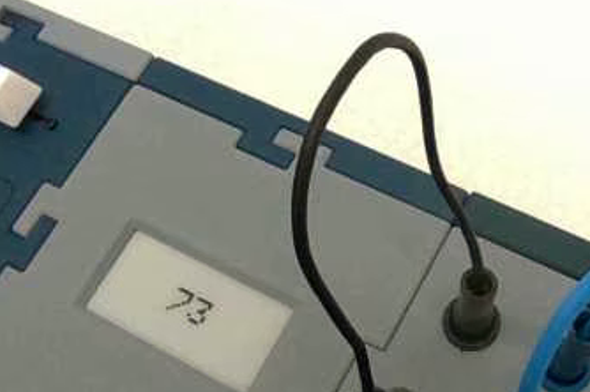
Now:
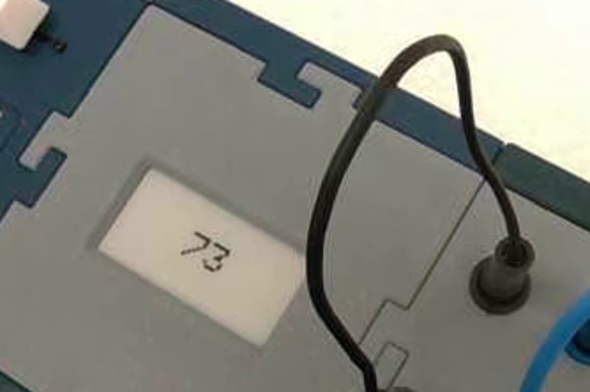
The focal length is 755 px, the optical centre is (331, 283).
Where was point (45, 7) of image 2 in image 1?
[38, 89]
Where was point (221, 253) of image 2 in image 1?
[205, 306]
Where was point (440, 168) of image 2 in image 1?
[411, 218]
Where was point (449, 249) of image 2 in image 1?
[421, 292]
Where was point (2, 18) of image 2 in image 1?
out of view
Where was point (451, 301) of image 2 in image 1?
[426, 340]
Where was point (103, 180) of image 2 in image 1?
[91, 243]
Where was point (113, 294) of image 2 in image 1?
[101, 349]
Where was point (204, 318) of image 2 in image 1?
[188, 368]
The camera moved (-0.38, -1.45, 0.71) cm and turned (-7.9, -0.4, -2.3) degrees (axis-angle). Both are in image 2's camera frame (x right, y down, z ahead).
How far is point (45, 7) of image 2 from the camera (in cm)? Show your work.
Same point in image 1: (38, 89)
Lens distortion: small
Without the rotation = (38, 89) rotated by (7.9, 0.4, 2.3) degrees = (41, -38)
Parallax in y = -38 - 7 = -45 px
Pixels from centre = -38 - 283 = -321 px
Depth = (focal length * move down - pixels from centre * move ahead) / parallax = (755 * (-1.45) - (-321) * 0.71) / (-45) = (-1094.75 - (-227.91)) / (-45) = -866.84 / (-45) = 19.3 cm
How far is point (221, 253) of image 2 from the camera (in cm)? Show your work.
Same point in image 1: (205, 306)
Lens distortion: small
Without the rotation = (205, 306) rotated by (7.9, 0.4, 2.3) degrees = (211, 197)
Parallax in y = 197 - 253 = -56 px
Pixels from centre = 197 - 283 = -86 px
Depth = (focal length * move down - pixels from centre * move ahead) / parallax = (755 * (-1.45) - (-86) * 0.71) / (-56) = (-1094.75 - (-61.06)) / (-56) = -1033.69 / (-56) = 18.5 cm
